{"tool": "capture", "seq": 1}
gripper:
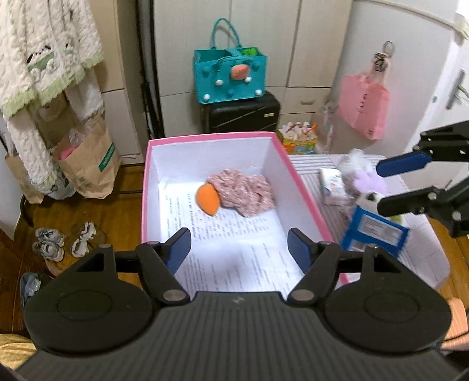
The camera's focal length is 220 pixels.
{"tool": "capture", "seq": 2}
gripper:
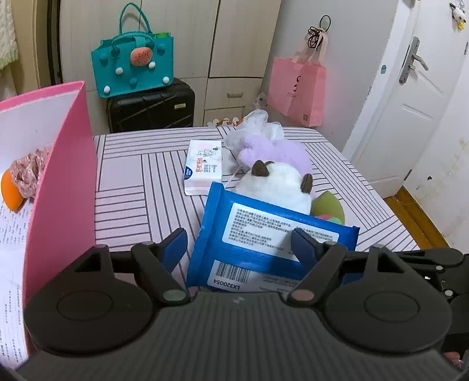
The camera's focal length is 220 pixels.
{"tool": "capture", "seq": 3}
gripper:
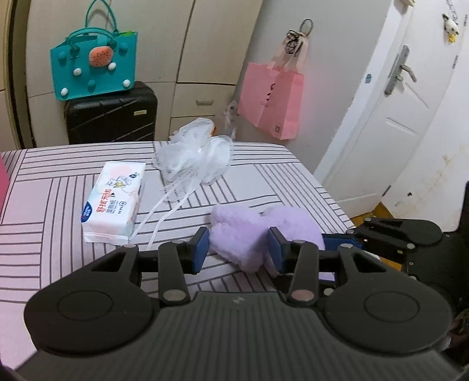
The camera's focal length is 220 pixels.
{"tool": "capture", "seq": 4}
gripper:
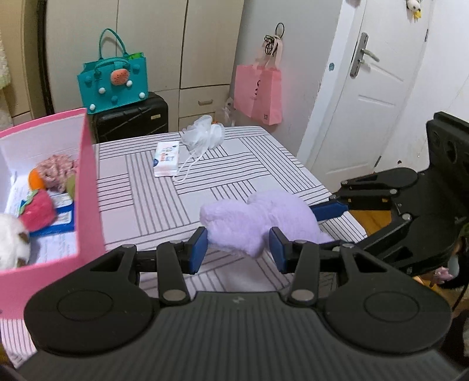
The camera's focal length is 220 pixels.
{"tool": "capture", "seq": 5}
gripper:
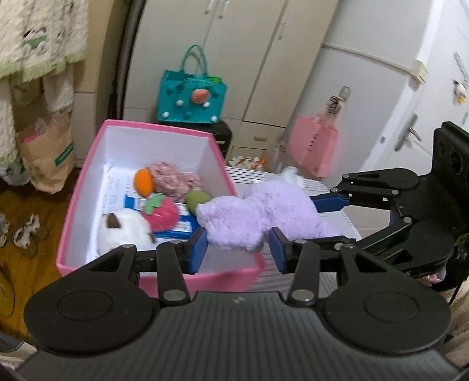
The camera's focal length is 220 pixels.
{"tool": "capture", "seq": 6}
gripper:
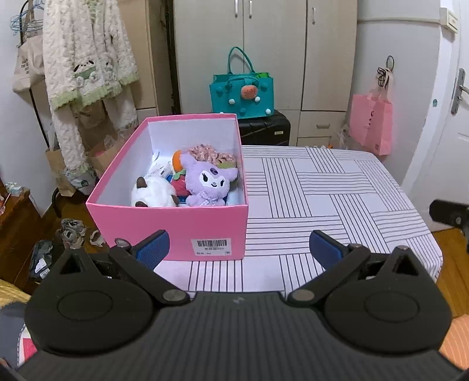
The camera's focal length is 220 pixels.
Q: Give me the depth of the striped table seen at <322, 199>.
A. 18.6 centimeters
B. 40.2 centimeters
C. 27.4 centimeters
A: B
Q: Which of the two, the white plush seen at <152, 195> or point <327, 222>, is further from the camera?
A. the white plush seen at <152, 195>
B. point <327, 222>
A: B
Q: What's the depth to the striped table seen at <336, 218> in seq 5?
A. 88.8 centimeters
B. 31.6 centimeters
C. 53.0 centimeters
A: C
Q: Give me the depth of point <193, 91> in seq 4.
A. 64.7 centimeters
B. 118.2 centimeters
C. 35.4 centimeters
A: B
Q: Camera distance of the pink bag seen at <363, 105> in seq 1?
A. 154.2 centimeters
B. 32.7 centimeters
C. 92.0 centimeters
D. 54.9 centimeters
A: C
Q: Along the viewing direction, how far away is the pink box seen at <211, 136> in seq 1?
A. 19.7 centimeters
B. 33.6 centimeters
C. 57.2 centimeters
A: B
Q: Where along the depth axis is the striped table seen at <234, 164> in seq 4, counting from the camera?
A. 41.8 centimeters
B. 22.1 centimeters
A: A
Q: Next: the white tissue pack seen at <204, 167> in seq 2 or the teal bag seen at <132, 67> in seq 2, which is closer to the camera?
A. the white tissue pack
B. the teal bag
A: A
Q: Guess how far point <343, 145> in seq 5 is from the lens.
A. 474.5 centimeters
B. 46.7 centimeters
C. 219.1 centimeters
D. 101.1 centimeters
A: D
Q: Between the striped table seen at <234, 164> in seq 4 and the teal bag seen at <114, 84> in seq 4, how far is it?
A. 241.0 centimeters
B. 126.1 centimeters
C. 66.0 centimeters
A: C
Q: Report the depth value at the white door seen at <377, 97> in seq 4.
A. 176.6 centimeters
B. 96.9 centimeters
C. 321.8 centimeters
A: B
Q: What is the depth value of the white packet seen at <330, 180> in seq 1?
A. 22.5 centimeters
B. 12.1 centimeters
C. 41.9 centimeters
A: C
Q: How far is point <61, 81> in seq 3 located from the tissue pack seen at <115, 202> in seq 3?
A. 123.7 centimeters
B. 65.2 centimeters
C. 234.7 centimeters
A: B
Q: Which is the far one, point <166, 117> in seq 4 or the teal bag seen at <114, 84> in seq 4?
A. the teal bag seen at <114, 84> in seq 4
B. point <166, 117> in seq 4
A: B
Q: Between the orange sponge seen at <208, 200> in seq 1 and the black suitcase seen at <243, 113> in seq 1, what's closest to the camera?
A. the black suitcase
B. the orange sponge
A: B
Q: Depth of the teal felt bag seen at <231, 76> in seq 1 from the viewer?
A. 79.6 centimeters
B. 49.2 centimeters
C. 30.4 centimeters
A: A
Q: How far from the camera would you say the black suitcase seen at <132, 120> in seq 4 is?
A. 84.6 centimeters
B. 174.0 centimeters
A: A
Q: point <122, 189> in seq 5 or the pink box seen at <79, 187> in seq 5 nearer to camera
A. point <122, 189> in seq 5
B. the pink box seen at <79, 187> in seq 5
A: B
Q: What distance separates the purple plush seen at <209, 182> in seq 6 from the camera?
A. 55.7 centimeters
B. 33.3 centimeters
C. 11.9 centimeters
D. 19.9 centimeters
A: B
